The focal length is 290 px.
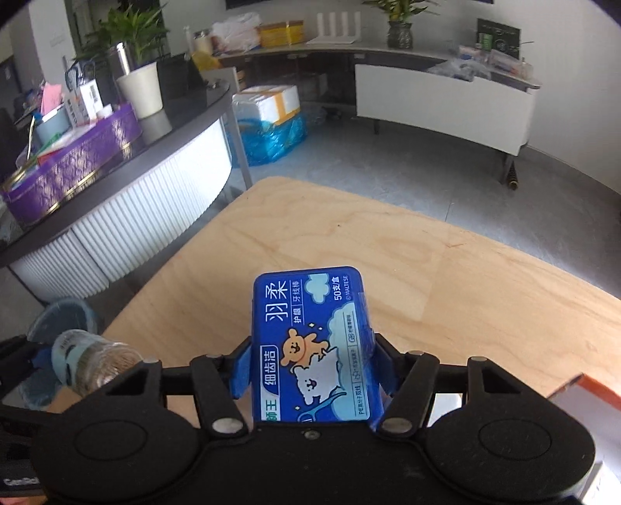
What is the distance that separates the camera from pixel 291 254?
23.4cm

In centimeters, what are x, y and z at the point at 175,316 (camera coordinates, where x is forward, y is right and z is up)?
(20.5, -10.6, -3.4)

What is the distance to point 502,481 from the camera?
0.109 ft

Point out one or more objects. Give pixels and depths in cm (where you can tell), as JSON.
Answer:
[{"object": "jar", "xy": [93, 361]}, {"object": "blue floss-pick box", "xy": [311, 342], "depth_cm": 11.6}, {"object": "orange-edged cardboard box", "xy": [582, 392]}]

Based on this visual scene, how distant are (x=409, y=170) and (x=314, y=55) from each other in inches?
24.99

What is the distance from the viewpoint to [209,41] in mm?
1038

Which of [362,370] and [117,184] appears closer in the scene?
[362,370]

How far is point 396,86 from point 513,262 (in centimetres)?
83.0

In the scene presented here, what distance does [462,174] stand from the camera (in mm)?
941

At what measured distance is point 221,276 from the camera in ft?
0.741

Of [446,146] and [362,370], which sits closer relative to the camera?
[362,370]

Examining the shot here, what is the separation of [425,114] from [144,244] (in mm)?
890

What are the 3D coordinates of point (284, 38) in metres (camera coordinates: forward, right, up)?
(0.978, -0.126, 1.053)

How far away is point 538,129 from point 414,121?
66.6cm

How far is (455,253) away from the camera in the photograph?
219 mm

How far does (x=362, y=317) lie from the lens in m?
0.119

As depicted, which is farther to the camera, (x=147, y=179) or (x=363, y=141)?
(x=363, y=141)

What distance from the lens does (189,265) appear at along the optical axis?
9.37 inches
